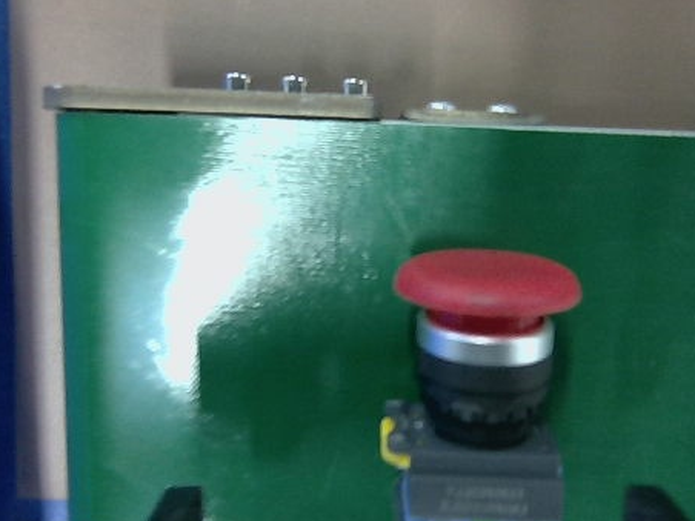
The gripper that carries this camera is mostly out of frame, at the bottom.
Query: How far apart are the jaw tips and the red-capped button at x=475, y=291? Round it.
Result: About 5 centimeters.
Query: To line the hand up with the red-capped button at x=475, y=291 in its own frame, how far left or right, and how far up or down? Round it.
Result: Right by 1 centimeter, up by 5 centimeters.
